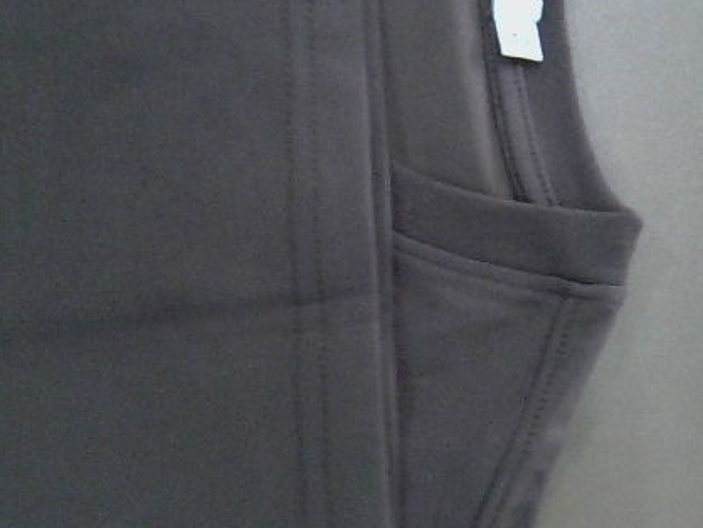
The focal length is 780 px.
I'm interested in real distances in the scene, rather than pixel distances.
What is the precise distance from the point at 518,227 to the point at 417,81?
0.046 metres

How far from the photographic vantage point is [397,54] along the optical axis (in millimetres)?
204

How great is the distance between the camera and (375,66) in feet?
0.667

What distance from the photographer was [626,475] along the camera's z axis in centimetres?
18.9

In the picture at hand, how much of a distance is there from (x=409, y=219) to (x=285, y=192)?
3.2 cm

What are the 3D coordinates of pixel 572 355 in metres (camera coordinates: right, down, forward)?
(0.056, 0.023, 0.192)

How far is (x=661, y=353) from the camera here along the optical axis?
19.4 centimetres

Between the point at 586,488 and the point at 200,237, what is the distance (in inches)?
4.47

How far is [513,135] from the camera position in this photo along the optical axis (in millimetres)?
201

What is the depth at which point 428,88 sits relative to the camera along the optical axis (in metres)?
0.203

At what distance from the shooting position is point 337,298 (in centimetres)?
19.4

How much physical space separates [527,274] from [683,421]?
54mm

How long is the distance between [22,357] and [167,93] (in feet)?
0.242

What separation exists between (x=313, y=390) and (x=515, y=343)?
5.2 cm

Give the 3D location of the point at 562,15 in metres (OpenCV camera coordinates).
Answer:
(0.057, -0.067, 0.208)

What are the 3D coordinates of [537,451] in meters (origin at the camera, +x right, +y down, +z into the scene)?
(0.046, 0.046, 0.188)

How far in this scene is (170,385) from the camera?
0.618 feet

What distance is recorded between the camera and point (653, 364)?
193 millimetres
